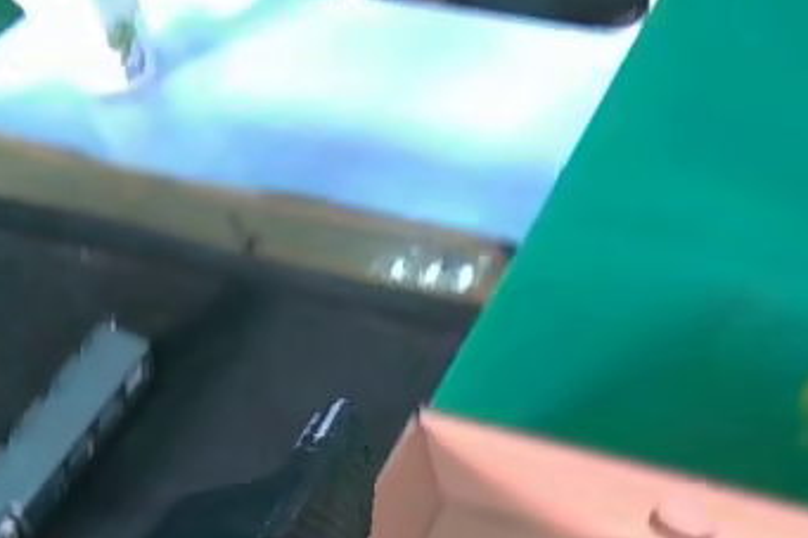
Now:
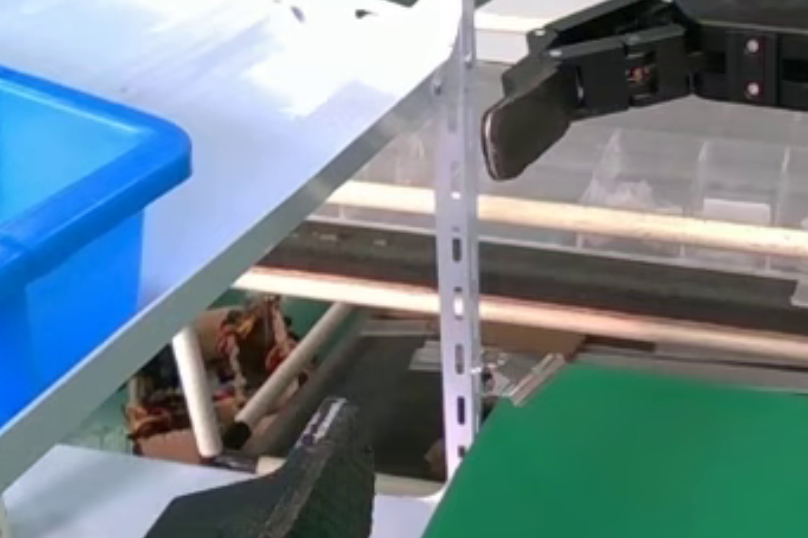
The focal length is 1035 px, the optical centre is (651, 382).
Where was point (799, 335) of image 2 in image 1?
out of view
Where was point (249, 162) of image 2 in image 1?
out of view
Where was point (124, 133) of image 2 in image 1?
out of view
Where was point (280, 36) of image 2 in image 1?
out of view
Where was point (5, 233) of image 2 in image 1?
out of view
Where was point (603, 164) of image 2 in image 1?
out of view
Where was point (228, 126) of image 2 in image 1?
out of view
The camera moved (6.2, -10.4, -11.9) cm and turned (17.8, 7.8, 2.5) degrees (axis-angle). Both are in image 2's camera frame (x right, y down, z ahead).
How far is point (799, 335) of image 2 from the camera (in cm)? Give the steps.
Match in image 1: out of view, so can't triangulate
Depth ≈ 96.1 cm
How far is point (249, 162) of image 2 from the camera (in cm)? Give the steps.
Match in image 1: out of view, so can't triangulate
Depth ≈ 45.0 cm
